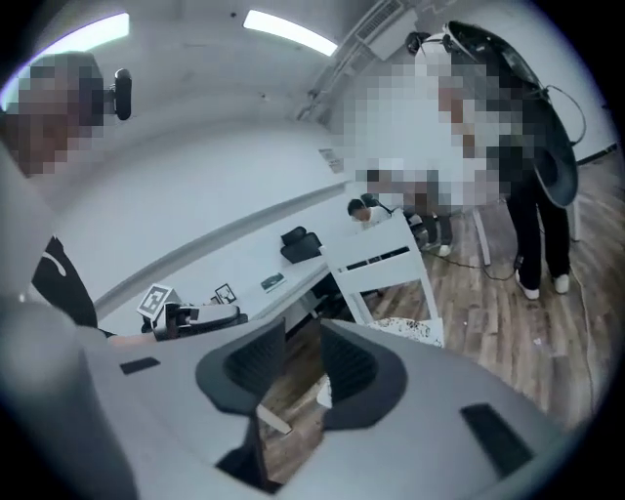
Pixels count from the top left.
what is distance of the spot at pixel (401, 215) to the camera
I'd say 0.405 meters.
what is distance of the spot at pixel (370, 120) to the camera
I'd say 2.423 meters.
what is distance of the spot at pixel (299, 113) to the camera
I'd say 2.505 meters.
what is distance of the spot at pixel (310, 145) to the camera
I'd say 2.565 meters.
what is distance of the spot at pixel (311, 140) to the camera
I'd say 2.636 meters.
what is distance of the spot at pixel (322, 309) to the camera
I'd say 1.776 meters.
